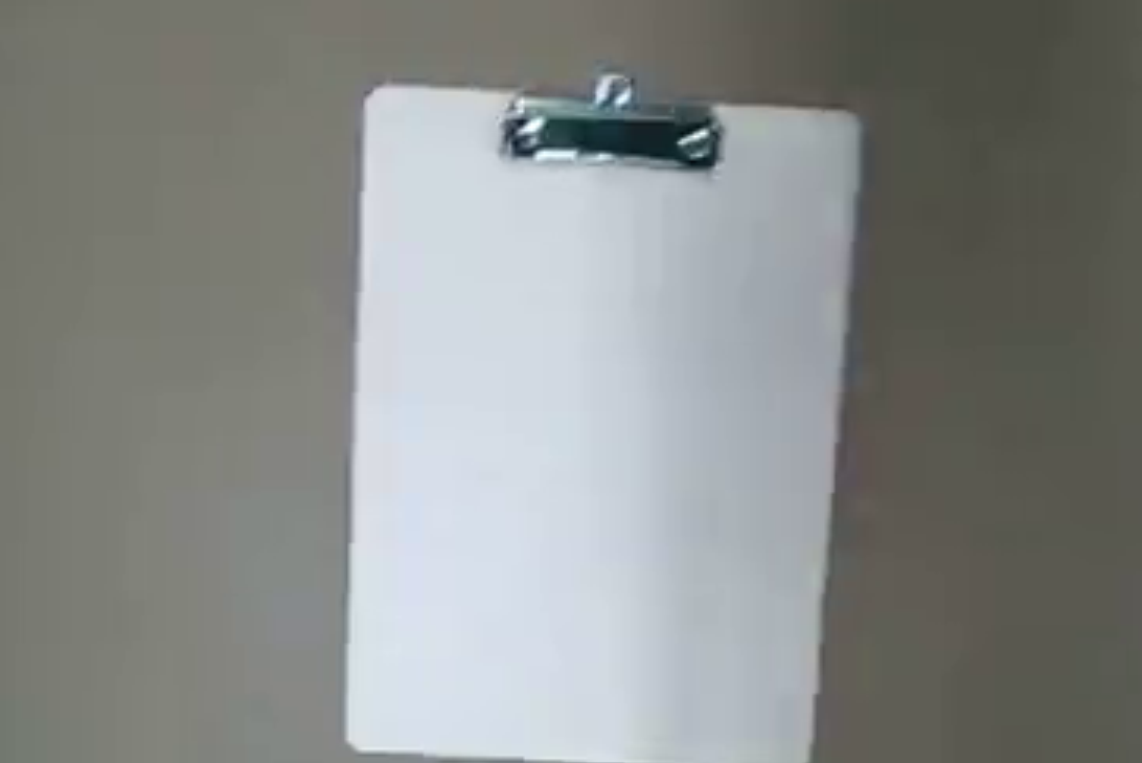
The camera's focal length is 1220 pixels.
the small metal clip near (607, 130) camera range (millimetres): 544
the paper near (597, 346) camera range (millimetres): 557
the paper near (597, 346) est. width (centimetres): 22.1
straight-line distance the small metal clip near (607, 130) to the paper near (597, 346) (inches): 3.8
